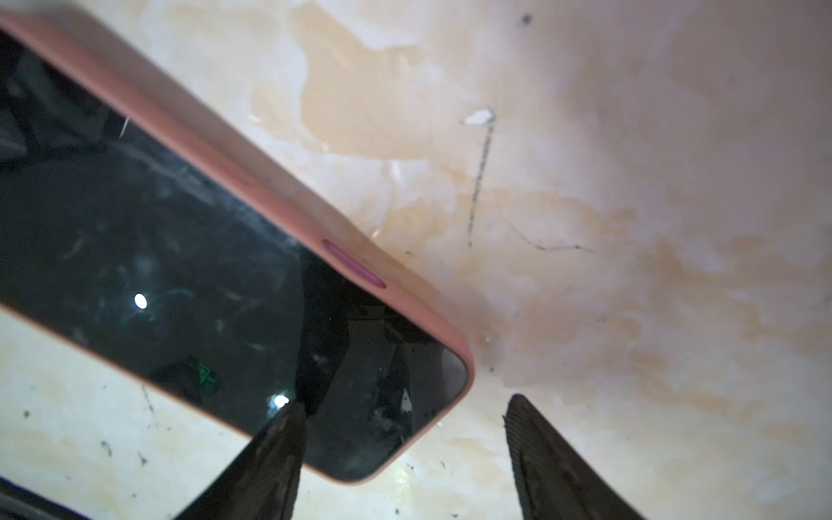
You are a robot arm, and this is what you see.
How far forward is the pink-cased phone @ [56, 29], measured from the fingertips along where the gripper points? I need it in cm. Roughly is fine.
It's 2cm.
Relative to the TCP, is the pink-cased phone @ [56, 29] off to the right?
no
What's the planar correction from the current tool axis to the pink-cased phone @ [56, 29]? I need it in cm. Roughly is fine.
Go 8cm left and 10cm up.
